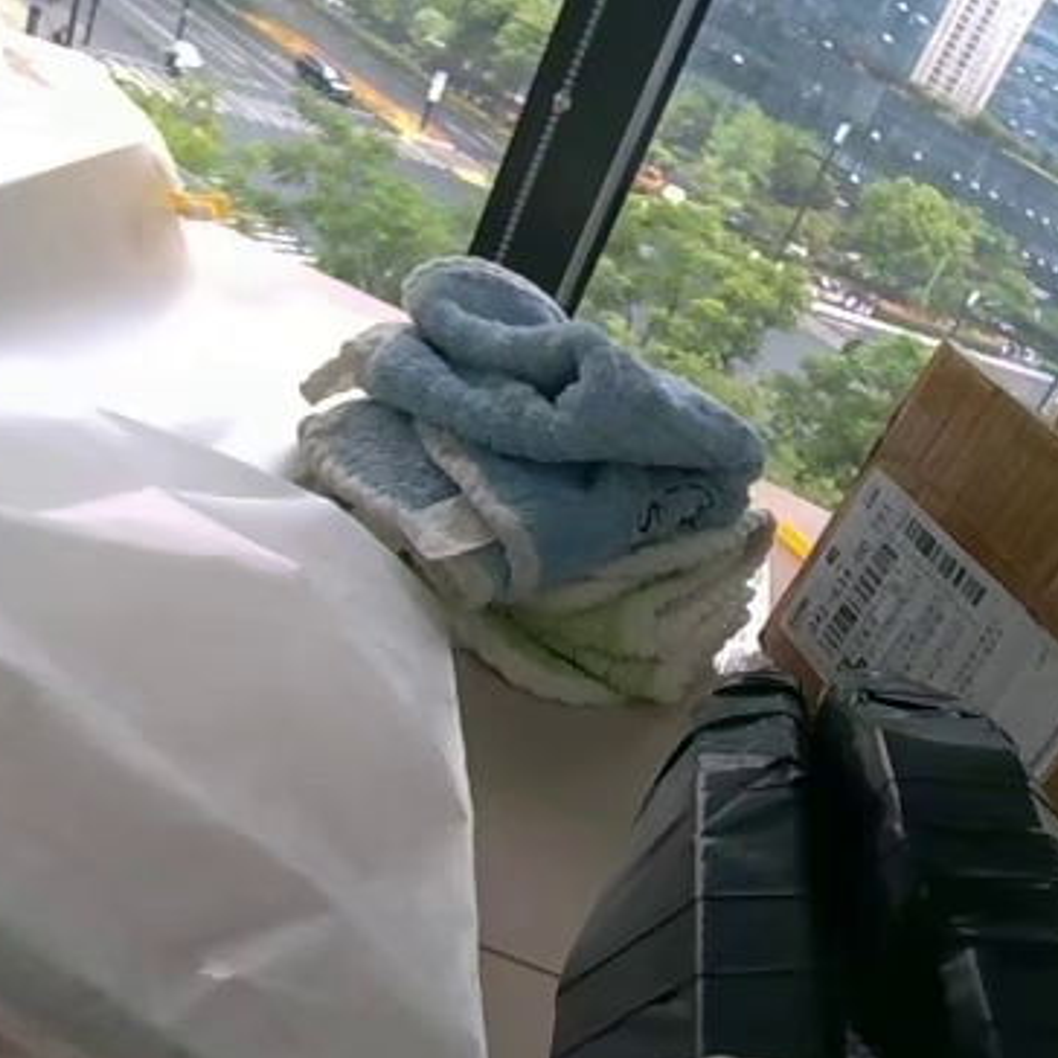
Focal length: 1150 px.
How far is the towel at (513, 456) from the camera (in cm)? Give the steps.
Actual size ≈ 12.2 cm
Edge pixels: (344, 351), (655, 545)
Apparent size = sqrt((655 - 344)^2 + (545 - 351)^2) = 367 px
Depth = focal length * actual size / apparent size = 1150 * 12.2 / 367 = 38.2 cm
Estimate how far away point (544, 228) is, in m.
0.693
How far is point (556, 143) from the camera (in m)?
0.674
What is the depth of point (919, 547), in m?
0.397
